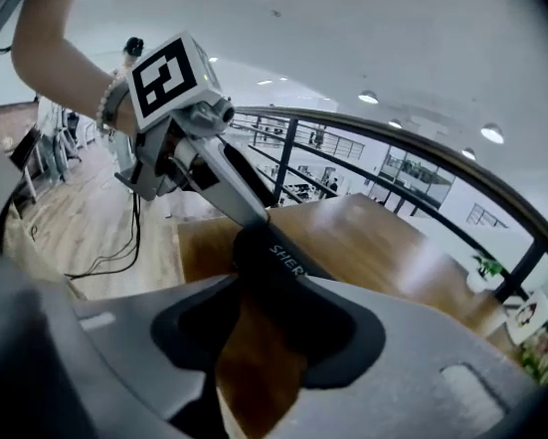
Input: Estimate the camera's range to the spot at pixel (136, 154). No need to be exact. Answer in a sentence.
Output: The spot at pixel (136, 154) lies at roughly 10 cm from the camera.
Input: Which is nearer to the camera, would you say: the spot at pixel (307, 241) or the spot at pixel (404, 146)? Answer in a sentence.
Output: Of the spot at pixel (404, 146) and the spot at pixel (307, 241), the one nearer the lens is the spot at pixel (307, 241).
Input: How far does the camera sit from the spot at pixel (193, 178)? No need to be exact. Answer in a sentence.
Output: The spot at pixel (193, 178) lies at roughly 11 cm from the camera.
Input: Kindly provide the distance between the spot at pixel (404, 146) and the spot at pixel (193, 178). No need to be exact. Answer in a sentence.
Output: A straight line from the spot at pixel (404, 146) to the spot at pixel (193, 178) would be 71 cm long.
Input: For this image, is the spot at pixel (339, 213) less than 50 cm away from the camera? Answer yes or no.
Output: yes
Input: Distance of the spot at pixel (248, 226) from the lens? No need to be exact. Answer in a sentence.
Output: From where the picture was taken, the spot at pixel (248, 226) is about 14 cm away.
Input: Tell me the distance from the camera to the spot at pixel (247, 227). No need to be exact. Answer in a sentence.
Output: From the viewpoint of this photo, the spot at pixel (247, 227) is 14 cm away.
